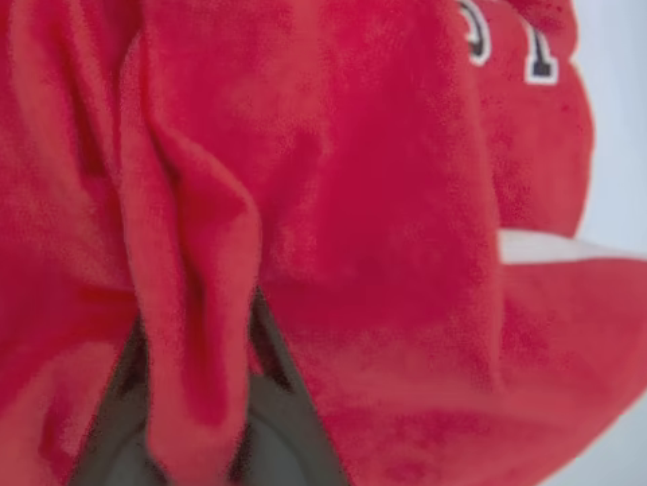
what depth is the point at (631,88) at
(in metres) 0.161 m.
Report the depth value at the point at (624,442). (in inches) 7.0 in.
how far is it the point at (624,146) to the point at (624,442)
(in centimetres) 7.3 cm.
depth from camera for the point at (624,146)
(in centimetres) 16.3 cm.
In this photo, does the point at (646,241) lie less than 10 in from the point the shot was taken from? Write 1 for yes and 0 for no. 1
